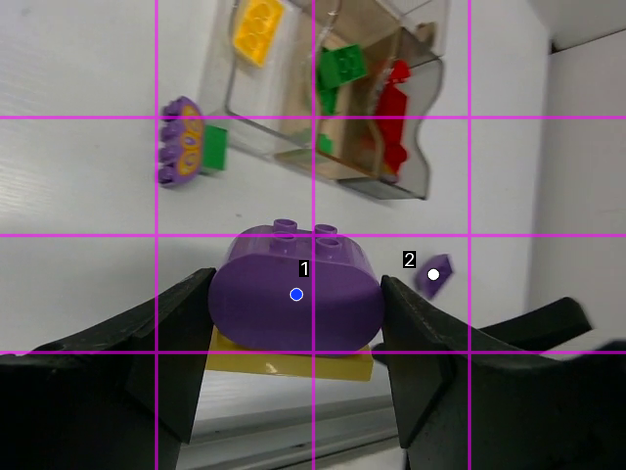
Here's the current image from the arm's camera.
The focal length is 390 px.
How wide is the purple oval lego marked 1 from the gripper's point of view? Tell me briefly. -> Just about 0.057 meters.
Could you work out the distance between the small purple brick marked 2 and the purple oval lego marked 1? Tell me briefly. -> ~0.403 meters
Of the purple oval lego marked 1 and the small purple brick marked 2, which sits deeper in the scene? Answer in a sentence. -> My answer is the small purple brick.
